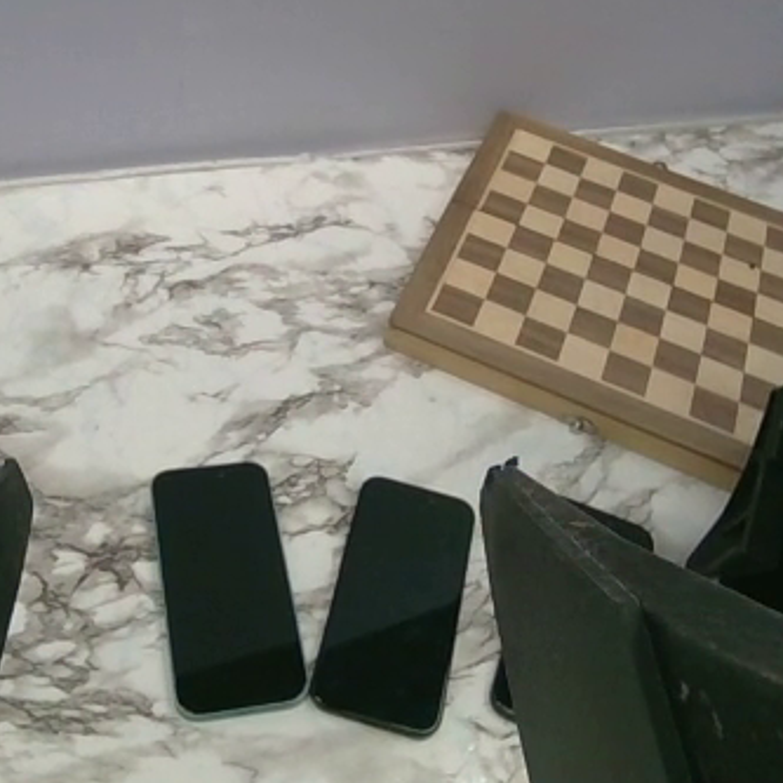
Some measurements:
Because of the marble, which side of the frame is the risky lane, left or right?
left

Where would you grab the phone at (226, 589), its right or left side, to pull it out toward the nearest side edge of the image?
left

